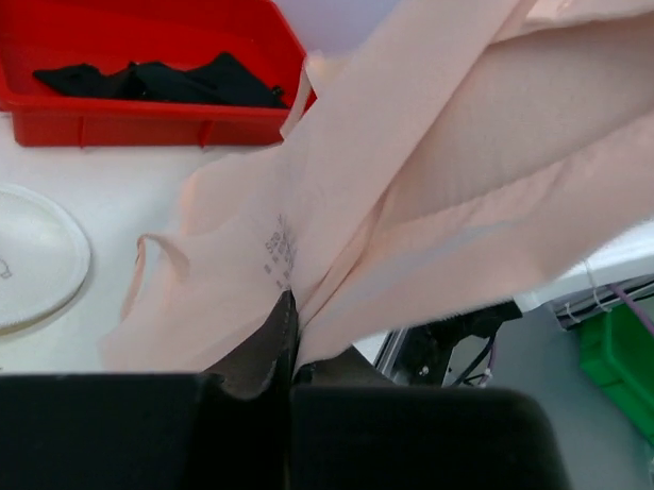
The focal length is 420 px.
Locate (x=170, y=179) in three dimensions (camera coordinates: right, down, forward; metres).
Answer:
(-0.193, -0.081, 0.511)

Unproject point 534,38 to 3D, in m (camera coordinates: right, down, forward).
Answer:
(0.059, -0.058, 0.118)

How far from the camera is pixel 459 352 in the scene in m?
0.593

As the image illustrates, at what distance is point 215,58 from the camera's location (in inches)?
26.15

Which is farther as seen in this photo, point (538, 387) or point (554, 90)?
point (538, 387)

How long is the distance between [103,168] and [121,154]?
0.105 feet

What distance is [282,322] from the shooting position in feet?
0.363

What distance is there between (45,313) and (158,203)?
0.172m

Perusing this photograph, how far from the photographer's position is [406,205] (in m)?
0.136

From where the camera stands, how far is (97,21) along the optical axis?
587mm

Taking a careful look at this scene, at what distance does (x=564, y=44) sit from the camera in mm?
114

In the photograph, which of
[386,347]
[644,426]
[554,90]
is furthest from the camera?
[644,426]

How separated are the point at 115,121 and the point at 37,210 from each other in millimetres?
124

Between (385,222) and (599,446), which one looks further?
(599,446)

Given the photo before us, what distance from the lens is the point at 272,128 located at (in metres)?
0.589

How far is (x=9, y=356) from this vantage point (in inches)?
13.14

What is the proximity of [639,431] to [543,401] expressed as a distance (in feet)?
0.791
